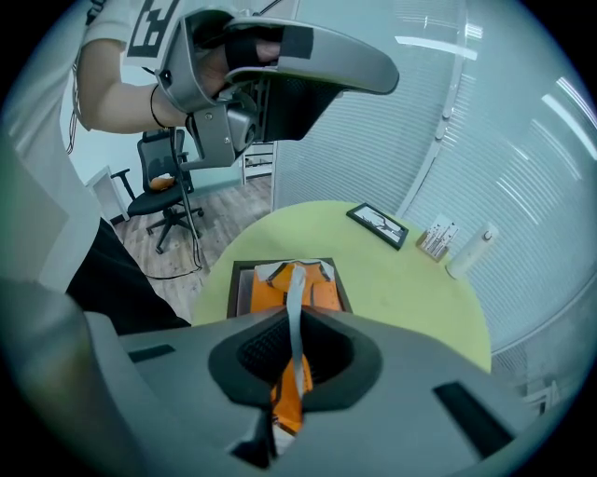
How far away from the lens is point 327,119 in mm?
610

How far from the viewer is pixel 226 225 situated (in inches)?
48.60

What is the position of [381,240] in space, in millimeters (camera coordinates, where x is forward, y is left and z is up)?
(364, -228, -10)

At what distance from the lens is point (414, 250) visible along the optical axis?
14.10 inches

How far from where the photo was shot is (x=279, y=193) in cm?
117.1

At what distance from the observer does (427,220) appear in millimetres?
470

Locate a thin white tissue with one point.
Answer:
[296, 290]

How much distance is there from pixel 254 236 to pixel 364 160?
61.9cm

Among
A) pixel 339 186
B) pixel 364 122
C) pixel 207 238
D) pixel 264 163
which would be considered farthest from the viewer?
pixel 264 163

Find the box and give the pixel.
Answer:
(322,297)

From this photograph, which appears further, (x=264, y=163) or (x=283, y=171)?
(x=264, y=163)

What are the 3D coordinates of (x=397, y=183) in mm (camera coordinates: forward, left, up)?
(521, -428, 239)

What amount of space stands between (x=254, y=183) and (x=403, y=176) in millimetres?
1853

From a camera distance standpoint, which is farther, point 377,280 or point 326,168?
point 326,168

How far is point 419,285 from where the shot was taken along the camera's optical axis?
270 millimetres

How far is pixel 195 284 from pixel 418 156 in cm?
140.0

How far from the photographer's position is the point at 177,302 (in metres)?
0.68

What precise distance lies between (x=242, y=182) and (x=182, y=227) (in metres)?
1.07

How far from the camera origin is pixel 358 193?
0.68m
